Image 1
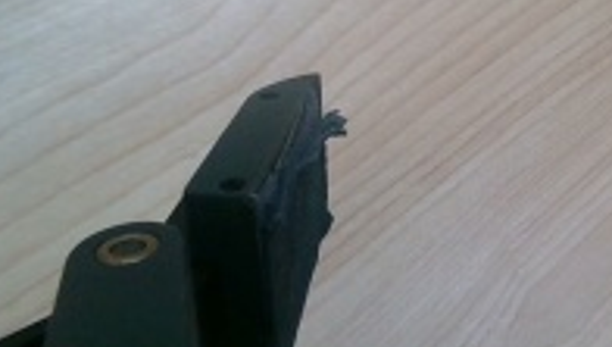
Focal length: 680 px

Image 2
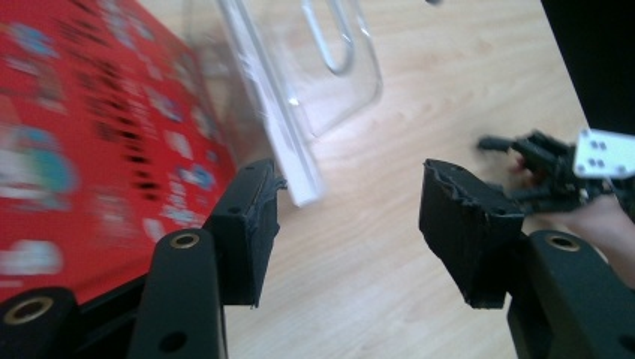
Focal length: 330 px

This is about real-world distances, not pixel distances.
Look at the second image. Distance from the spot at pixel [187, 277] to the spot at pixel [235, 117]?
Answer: Roughly 0.283 metres
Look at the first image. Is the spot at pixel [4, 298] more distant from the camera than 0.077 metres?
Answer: Yep
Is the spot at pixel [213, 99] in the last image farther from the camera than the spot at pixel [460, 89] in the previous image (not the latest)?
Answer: Yep
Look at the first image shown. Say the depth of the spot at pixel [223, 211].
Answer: Roughly 0.077 metres
